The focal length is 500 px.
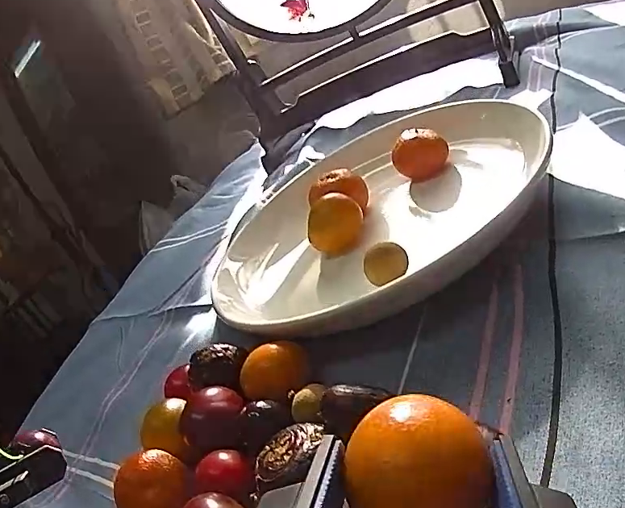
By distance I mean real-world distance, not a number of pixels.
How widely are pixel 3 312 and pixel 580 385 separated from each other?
12.841ft

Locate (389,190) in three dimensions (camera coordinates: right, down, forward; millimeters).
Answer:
(60, -51, 390)

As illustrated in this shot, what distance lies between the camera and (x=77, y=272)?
2.38 metres

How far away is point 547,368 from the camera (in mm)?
181

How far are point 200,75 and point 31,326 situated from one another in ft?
8.63

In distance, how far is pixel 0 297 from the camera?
10.336 feet

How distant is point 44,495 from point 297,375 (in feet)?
0.90

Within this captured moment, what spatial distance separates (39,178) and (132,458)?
7.272 ft

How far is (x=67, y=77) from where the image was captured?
1625 mm

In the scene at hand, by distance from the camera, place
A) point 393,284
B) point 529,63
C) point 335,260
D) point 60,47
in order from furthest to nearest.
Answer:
point 60,47
point 529,63
point 335,260
point 393,284

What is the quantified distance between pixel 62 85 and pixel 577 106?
182.3 cm

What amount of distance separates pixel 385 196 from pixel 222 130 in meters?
1.30

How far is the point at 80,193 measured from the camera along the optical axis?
1.97 m

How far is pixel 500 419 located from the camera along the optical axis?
0.573 feet

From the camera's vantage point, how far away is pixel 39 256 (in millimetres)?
2465

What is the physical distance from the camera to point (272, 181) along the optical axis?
625mm

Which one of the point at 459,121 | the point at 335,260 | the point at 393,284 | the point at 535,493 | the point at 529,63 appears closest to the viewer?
the point at 535,493

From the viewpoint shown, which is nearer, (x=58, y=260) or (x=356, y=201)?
(x=356, y=201)

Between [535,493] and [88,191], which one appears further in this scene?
[88,191]

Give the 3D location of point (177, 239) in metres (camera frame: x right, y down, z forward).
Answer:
(-0.180, -0.023, 0.640)

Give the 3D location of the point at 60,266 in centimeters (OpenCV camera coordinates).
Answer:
(-136.7, 2.1, 242.5)

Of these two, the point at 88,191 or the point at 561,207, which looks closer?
the point at 561,207

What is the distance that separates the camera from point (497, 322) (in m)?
0.22
